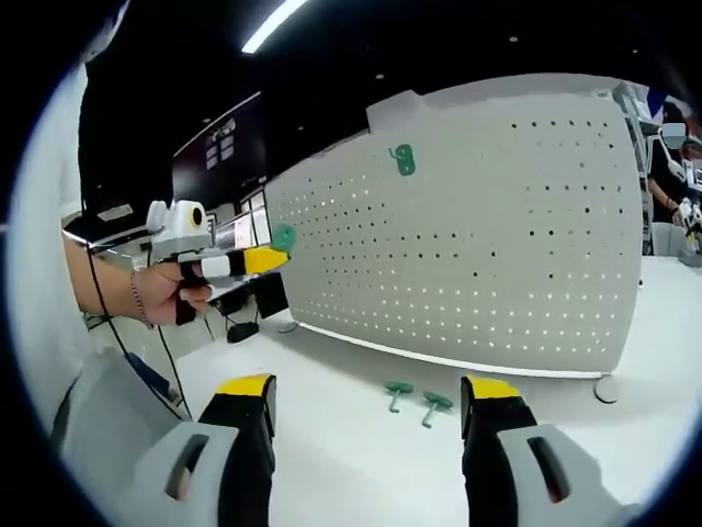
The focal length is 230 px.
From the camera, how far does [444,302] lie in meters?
0.32

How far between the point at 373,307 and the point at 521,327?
24.9 cm

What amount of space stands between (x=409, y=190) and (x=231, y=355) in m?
0.52

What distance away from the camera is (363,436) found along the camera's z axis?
0.23 m

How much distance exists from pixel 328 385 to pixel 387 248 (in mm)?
240

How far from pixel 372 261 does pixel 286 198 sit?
10.13 inches

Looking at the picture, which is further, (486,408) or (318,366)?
(318,366)

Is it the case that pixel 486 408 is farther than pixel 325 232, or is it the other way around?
pixel 325 232

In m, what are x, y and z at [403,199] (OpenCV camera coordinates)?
(0.054, -0.099, 0.315)

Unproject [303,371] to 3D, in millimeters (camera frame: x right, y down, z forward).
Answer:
(-113, 188, 387)

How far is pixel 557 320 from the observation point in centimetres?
21.7

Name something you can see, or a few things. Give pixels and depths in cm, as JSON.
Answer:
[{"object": "white table", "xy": [351, 461], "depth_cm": 19.2}]

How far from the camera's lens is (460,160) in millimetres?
250

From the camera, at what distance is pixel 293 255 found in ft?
1.71

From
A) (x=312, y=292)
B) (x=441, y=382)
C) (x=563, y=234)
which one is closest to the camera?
(x=563, y=234)

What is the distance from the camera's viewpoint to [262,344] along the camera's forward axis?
1.673ft

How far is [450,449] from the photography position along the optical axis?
0.18m

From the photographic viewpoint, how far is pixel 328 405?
0.29 metres
